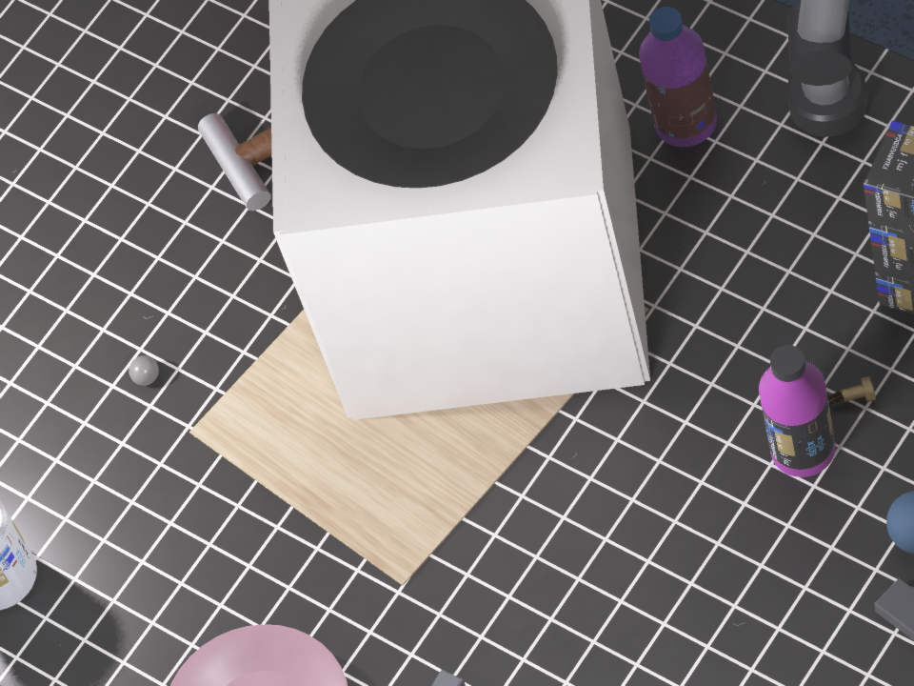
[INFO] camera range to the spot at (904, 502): 3.18 m.
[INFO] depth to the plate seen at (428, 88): 3.14 m.
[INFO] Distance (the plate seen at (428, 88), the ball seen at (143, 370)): 0.46 m.
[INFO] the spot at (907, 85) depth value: 3.46 m.
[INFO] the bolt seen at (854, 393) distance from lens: 3.28 m.
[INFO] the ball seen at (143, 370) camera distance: 3.41 m.
